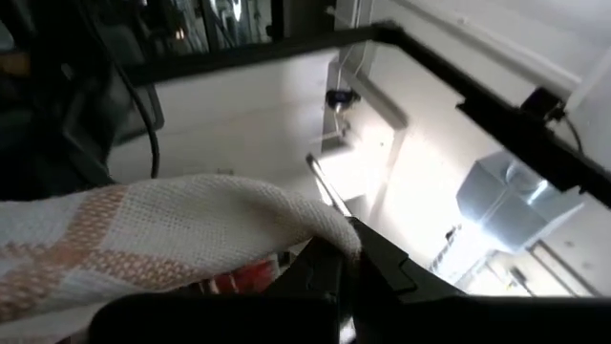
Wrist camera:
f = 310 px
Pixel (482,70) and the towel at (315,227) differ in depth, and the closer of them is the towel at (315,227).
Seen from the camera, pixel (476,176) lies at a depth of 5.6 feet.
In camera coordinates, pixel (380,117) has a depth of 8.8 feet.
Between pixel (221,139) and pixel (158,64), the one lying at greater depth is pixel (221,139).
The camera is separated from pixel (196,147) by 9.1 feet.
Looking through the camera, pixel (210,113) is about 8.6 feet away.
